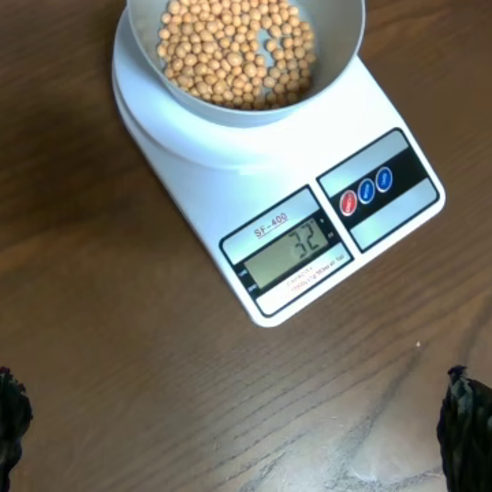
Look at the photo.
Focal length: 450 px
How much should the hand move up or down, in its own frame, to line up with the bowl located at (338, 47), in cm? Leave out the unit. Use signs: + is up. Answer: 6.4
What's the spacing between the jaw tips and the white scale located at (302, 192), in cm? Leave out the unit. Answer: 19.5
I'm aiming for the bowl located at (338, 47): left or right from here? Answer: right
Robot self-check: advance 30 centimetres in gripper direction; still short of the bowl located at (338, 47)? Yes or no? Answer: No.
